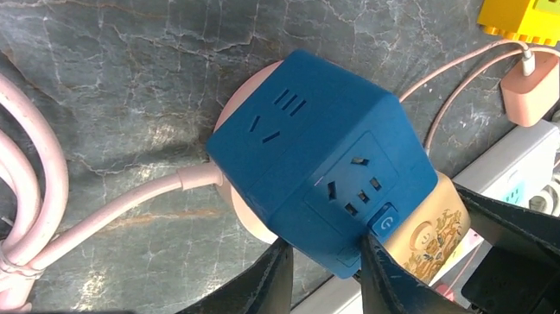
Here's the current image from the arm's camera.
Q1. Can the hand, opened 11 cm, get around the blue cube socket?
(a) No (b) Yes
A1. (b)

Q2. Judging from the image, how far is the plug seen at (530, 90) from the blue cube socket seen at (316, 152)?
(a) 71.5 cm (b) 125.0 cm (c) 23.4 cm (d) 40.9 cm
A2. (c)

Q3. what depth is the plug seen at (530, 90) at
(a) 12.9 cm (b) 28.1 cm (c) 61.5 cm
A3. (b)

